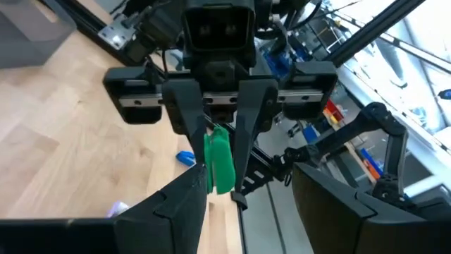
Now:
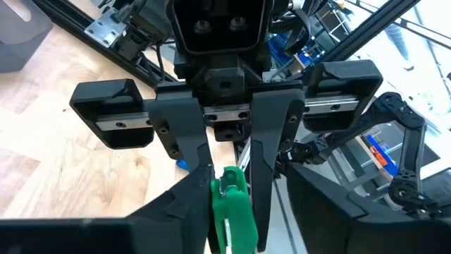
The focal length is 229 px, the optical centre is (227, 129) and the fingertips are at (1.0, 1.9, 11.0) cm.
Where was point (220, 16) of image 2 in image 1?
[219, 23]
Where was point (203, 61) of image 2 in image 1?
[204, 56]
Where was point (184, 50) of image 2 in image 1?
[190, 47]
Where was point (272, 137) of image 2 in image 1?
[252, 114]
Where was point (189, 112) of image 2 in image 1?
[192, 92]
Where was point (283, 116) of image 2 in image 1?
[261, 98]
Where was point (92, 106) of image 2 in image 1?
[118, 85]
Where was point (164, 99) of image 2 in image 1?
[174, 82]
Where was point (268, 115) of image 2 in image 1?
[250, 97]
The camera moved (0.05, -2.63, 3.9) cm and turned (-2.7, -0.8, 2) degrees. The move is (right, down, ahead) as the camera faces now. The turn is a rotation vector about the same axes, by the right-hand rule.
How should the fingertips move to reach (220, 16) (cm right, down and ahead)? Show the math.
Same point in image 1: (219, 23)
Lens distortion: small
Corrected for the turn = (219, 23) rotated by (2.7, 0.8, -2) degrees = (218, 10)
Disparity in y = 10 − 16 = -6 px, too small to triangulate
Estimated depth ≈ 11.8 cm
Right of the camera = (x − centre x) × depth / focal length = (220 − 227) × 11.8 / 229 = -0.4 cm
Down from the camera = (y − centre y) × depth / focal length = (16 − 129) × 11.8 / 229 = -5.8 cm
From the fingertips = (right, down, depth) − fingertips = (-0.4, -5.8, 11.8) − (1.0, 1.9, 11.0) = (-1.4, -7.7, 0.8) cm
Would closing now pinch that exact spot? no
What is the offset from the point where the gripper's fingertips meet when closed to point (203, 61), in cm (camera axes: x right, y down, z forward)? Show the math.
Same point in image 1: (204, 56)
Lens distortion: small, but there's too little parallax to triangulate reliably
Estimated depth ≈ 13.7 cm
Right of the camera = (x − centre x) × depth / focal length = (203 − 227) × 13.7 / 229 = -1.4 cm
Down from the camera = (y − centre y) × depth / focal length = (61 − 129) × 13.7 / 229 = -4.1 cm
From the fingertips = (right, down, depth) − fingertips = (-1.4, -4.1, 13.7) − (1.0, 1.9, 11.0) = (-2.4, -6.0, 2.7) cm
Would closing now pinch that exact spot? no
